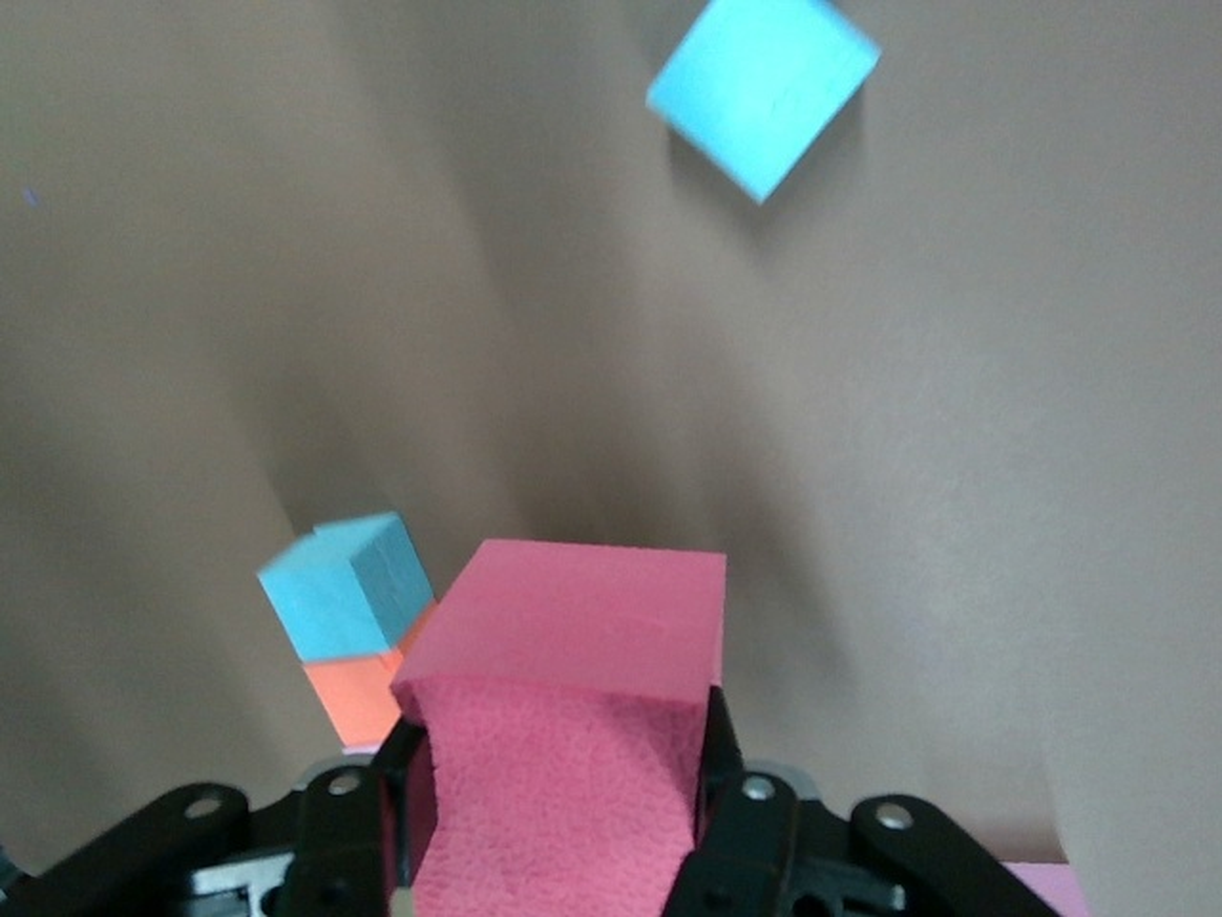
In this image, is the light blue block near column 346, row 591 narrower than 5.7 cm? no
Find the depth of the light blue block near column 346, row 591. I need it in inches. about 15.6 in
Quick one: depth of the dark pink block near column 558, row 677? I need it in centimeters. about 12.9 cm
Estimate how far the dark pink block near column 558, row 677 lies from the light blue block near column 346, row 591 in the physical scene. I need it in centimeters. about 30.0 cm
